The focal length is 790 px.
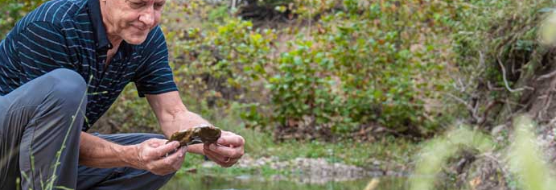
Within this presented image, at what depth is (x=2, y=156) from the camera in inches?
94.9

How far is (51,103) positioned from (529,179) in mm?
2164

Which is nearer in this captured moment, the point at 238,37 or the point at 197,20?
the point at 238,37

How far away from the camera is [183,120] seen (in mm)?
2902

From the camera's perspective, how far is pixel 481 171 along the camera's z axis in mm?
5019

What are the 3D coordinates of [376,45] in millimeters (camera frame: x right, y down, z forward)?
(1201, -605, 9842)

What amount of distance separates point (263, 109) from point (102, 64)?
8.04m

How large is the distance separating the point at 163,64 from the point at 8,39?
59cm

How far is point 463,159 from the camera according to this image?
18.8 ft

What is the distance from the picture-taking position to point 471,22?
20.3 feet

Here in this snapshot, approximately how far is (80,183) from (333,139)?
302 inches

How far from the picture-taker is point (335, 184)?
6.85 metres

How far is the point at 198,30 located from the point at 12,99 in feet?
24.9

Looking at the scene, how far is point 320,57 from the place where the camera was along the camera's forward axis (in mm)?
10066

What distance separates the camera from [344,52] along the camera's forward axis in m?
10.0

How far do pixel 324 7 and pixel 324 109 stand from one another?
4.83 ft

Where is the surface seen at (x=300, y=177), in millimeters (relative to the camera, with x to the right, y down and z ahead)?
(215, 798, 7747)

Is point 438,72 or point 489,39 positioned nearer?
point 489,39

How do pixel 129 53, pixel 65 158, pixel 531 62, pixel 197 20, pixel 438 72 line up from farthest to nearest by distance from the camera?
1. pixel 197 20
2. pixel 438 72
3. pixel 531 62
4. pixel 129 53
5. pixel 65 158

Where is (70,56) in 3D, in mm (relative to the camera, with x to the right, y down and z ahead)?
(-677, -125, 2549)

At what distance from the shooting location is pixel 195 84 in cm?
1023

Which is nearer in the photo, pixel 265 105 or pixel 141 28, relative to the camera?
pixel 141 28

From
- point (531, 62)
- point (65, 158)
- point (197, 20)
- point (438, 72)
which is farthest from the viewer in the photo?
point (197, 20)
